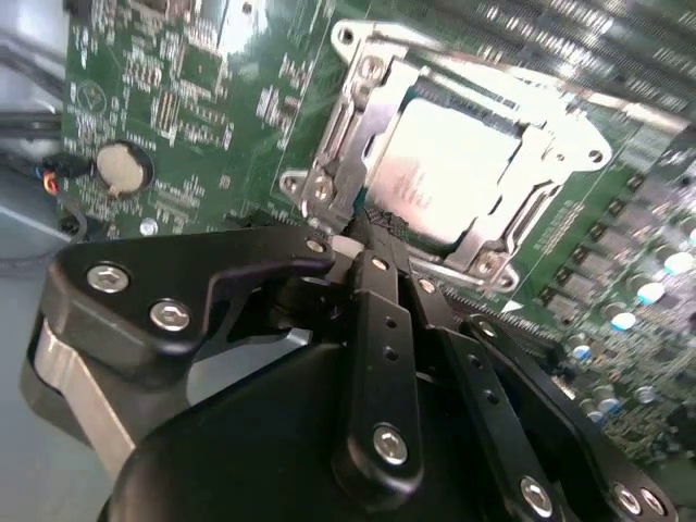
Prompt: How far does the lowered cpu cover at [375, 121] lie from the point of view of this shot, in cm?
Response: Estimated at 14.7 cm.

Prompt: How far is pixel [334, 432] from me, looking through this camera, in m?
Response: Close to 0.068 m.

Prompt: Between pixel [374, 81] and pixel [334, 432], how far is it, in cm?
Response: It comes to 11.5 cm.

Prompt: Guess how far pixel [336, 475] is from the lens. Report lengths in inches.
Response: 2.4 in from the camera.

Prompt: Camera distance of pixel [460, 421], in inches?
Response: Roughly 3.1 in.

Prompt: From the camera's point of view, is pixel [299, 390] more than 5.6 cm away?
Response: Yes

